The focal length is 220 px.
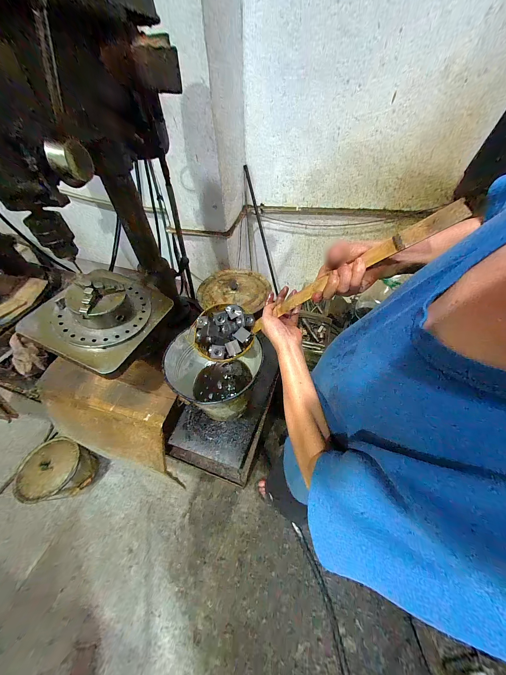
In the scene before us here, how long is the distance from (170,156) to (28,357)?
90.4cm

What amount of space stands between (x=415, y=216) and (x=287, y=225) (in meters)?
0.608

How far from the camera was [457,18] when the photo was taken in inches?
24.63

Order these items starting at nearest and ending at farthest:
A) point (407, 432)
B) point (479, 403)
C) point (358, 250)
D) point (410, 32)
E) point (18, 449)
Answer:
point (479, 403)
point (407, 432)
point (358, 250)
point (410, 32)
point (18, 449)

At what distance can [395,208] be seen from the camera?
3.376ft

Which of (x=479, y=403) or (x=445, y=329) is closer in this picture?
(x=479, y=403)

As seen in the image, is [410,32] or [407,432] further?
[410,32]

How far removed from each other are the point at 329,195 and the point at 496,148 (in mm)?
573

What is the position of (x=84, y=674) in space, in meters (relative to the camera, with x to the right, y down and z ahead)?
(-0.613, 1.223, 0.803)

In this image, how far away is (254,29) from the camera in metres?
0.774

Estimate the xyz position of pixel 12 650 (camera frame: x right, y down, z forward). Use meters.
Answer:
(-0.882, 1.147, 0.809)

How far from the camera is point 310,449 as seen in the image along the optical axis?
310mm

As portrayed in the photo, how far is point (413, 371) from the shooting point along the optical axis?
188mm

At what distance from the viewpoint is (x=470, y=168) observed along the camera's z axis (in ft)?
2.753

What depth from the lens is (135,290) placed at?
2.036 ft

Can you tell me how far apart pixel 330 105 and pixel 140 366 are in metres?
1.186

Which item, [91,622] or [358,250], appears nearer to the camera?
[358,250]

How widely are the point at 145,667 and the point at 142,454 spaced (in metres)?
0.830

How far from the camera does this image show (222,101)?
0.867 meters

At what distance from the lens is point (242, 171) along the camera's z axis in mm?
1080

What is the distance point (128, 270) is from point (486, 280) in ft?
7.689

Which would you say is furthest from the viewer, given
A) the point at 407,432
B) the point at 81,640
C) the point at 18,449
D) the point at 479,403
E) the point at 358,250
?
the point at 18,449

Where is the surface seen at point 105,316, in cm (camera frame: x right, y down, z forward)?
(-35.1, -5.0, 52.6)
